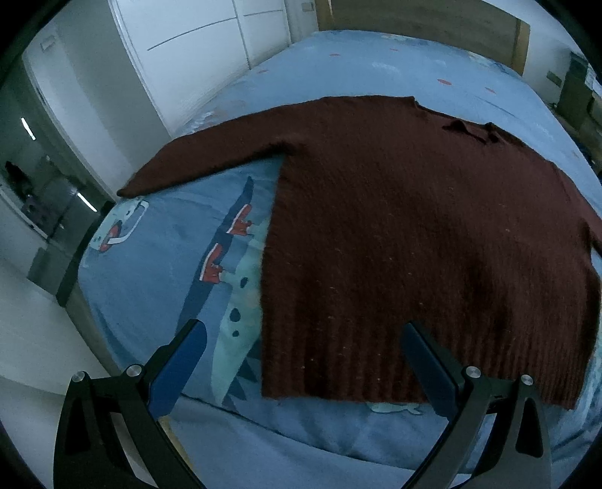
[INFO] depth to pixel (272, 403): 158mm
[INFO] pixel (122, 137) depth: 764mm
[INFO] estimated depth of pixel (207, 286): 213mm
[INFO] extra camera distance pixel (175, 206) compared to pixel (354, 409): 134mm
